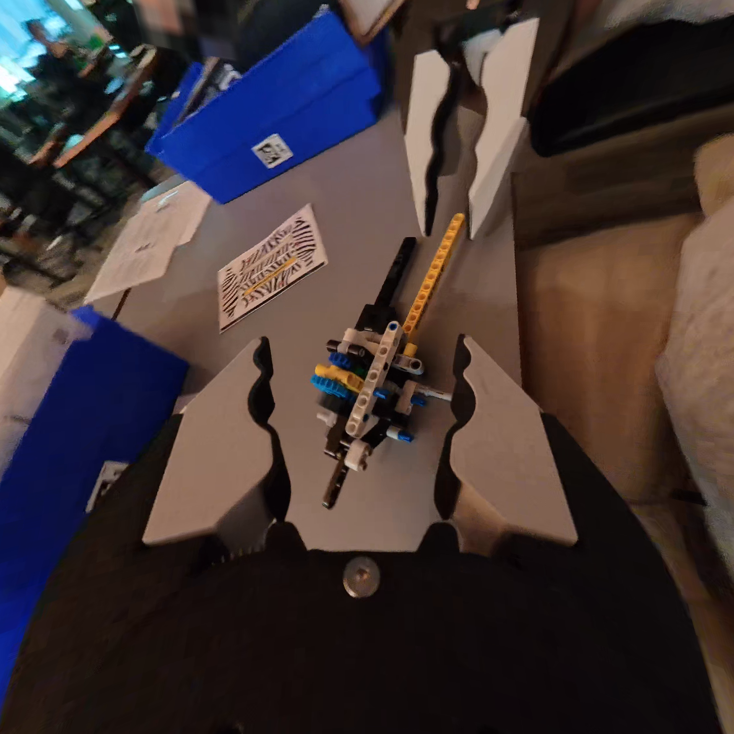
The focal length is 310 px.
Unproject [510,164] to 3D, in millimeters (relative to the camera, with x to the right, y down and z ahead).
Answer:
(86, -122, 185)

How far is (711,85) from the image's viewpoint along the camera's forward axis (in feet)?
0.573

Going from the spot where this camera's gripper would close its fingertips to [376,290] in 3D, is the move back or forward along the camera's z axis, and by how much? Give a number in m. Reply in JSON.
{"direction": "forward", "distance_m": 0.104}

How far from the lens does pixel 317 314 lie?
27.9cm

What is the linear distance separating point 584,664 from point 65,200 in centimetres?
453.4

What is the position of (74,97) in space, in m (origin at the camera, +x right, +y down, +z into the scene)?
(-1.611, -1.486, 1.697)

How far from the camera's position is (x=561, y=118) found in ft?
0.728

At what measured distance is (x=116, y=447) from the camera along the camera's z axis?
0.275 m

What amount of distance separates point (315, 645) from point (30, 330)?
1.014 feet

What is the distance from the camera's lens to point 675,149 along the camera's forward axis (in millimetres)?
877

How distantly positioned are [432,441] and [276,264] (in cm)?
26.1

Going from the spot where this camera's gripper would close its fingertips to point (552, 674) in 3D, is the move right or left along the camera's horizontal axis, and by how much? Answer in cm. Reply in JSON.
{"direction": "right", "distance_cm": 2.4}

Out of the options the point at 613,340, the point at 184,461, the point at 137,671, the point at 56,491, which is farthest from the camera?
the point at 56,491

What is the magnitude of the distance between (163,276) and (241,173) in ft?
0.644

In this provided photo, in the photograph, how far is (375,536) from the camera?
0.182 metres

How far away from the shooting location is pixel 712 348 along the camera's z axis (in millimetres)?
107

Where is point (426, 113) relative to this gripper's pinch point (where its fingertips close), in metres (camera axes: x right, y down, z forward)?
(0.037, -0.145, 0.041)

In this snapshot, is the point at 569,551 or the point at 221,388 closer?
the point at 569,551

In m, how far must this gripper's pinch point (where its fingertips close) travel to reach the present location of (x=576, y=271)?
0.150

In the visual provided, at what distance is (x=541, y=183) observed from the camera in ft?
3.408

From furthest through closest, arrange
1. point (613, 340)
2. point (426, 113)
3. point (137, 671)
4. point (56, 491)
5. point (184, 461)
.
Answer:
point (56, 491), point (426, 113), point (613, 340), point (184, 461), point (137, 671)

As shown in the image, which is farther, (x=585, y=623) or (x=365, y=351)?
(x=365, y=351)

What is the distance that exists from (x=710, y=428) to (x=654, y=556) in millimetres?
81

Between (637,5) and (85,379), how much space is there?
46.3 cm

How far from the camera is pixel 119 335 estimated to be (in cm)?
27.9

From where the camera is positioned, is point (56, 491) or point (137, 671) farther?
point (56, 491)

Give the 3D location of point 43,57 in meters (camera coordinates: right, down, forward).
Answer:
(-1.834, -1.752, 1.744)
